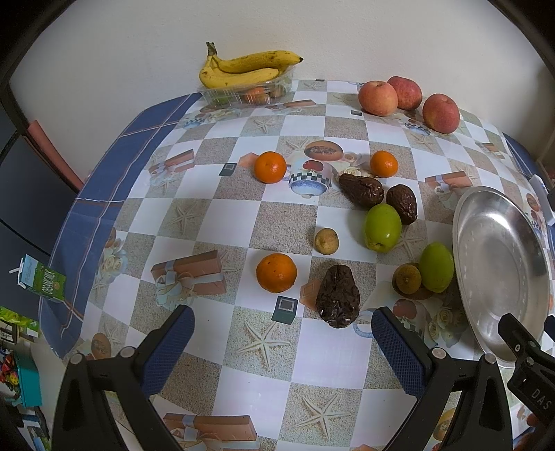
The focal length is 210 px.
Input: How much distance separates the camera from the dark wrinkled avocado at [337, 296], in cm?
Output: About 15.6 centimeters
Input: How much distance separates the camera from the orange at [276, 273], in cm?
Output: About 17.3 centimeters
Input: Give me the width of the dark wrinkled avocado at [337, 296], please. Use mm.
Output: About 35 millimeters
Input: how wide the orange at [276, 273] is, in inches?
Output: About 1.3 inches
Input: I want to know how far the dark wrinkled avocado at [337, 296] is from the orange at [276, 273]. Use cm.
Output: About 5.2 centimeters
